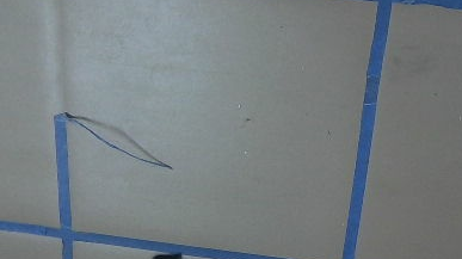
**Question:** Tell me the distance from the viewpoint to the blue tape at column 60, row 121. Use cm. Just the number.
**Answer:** 45.1

